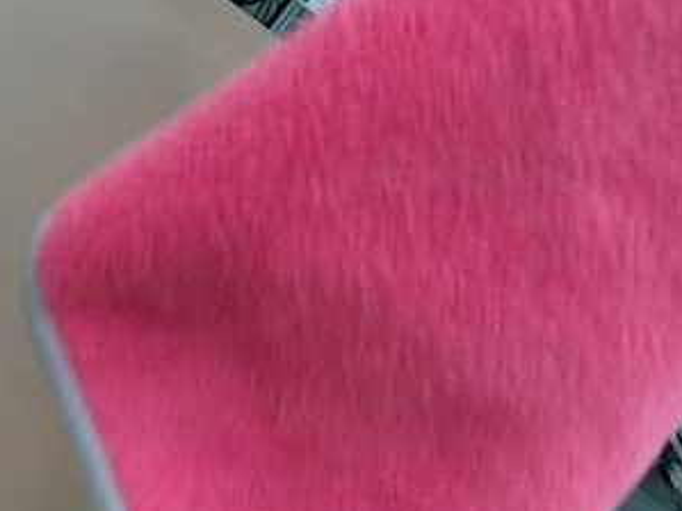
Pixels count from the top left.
point-to-point distance the spot at (662, 90)–the spot at (639, 327) (centimeters) = 4.5
lens-to-spot at (372, 156) distance (centimeters) = 17.5
distance from camera to the spot at (632, 60) (centimeters) = 17.1
camera range to the spot at (639, 327) (centimeters) = 17.3
estimated depth of the spot at (110, 183) (centimeters) = 18.9
the spot at (361, 350) distance to camera (centimeters) = 17.7
depth reading for the spot at (528, 67) (centimeters) = 17.2
